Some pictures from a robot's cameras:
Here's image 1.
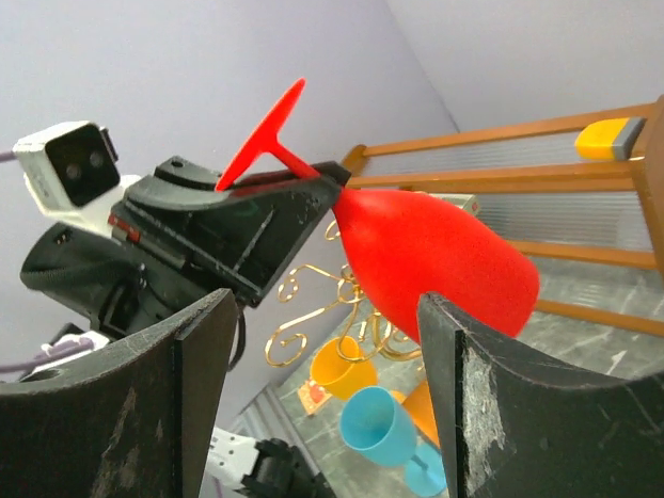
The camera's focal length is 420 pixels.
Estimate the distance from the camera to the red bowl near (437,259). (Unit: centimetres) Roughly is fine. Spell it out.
Twenty-two centimetres
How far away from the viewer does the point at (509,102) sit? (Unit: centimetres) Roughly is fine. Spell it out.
Eighty centimetres
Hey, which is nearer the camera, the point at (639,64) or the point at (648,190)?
The point at (648,190)
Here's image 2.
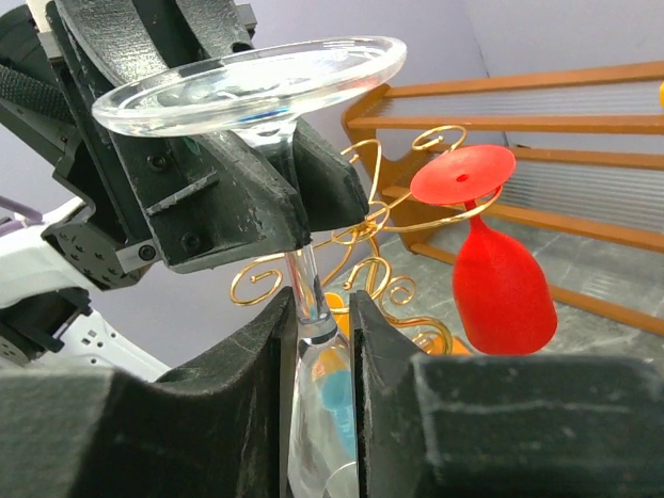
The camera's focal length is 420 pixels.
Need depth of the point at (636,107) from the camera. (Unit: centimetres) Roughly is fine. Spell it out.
Thirty-six centimetres
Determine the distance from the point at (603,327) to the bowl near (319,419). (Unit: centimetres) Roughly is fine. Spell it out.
Fifty-three centimetres
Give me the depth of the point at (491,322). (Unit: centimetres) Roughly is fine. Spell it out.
Thirty-five centimetres
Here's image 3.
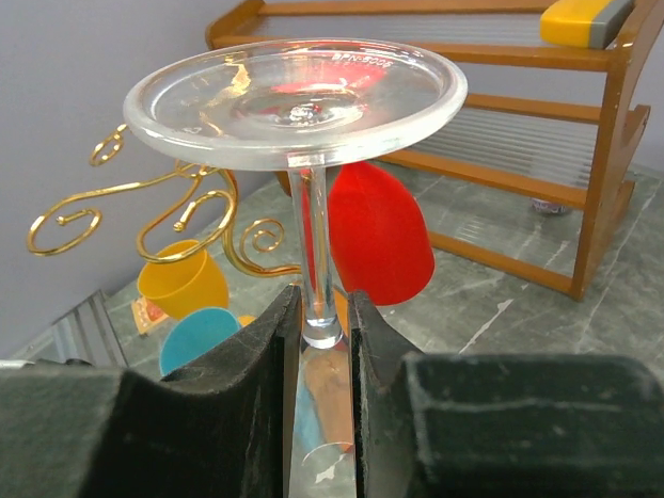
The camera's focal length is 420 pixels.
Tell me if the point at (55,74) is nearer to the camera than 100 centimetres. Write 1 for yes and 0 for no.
1
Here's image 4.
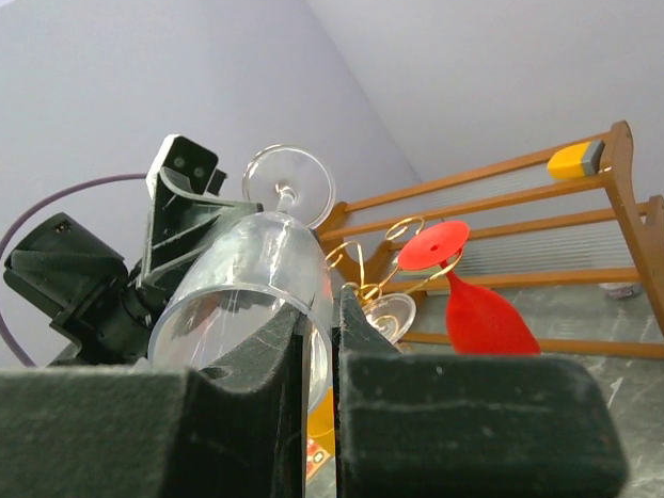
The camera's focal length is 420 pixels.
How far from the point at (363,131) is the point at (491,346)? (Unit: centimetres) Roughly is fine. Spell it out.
Sixty-seven centimetres
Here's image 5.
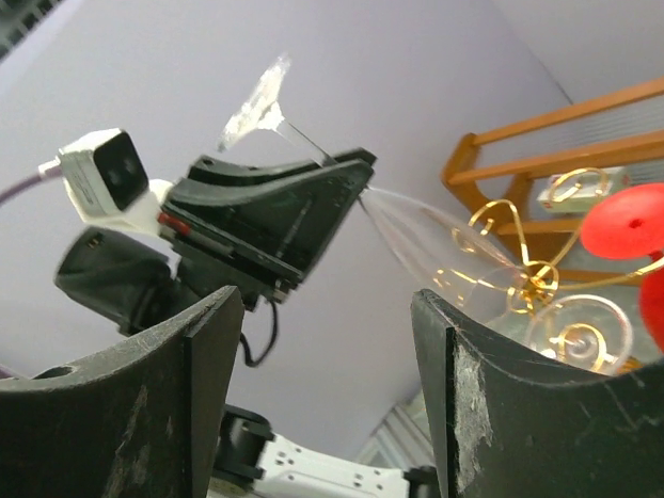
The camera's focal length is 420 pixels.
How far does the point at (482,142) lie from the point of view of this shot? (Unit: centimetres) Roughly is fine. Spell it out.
Sixty-eight centimetres
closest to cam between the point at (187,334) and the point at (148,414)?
The point at (148,414)
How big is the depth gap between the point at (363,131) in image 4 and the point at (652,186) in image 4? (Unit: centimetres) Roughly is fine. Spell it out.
Thirty-one centimetres
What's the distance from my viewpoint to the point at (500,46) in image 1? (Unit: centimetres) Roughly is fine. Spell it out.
Seventy-two centimetres
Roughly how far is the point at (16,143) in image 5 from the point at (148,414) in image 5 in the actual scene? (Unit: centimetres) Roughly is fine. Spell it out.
Seventy-one centimetres
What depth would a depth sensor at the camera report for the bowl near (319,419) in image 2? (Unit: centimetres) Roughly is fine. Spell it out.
Thirteen centimetres
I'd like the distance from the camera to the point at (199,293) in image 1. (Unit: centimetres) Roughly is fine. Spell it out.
Twenty-five centimetres
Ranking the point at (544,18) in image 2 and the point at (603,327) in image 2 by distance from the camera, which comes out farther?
The point at (544,18) in image 2
